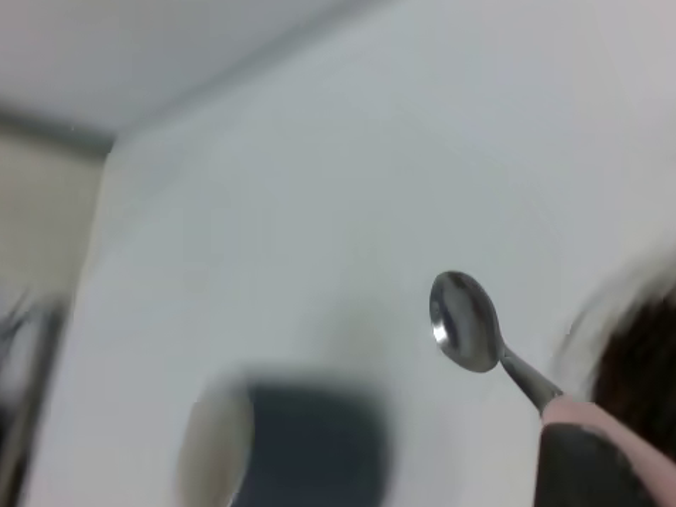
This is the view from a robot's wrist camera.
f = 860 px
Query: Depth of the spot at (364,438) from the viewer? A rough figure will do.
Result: Depth: 44 cm.
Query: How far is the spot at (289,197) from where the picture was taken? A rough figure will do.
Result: About 60 cm.
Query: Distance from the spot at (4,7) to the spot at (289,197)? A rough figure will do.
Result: Approximately 30 cm.
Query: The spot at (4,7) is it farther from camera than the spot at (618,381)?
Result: Yes
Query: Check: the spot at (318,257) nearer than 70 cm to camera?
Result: Yes
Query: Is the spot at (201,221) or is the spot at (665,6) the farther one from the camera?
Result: The spot at (201,221), by depth.
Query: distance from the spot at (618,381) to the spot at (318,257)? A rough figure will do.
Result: roughly 31 cm
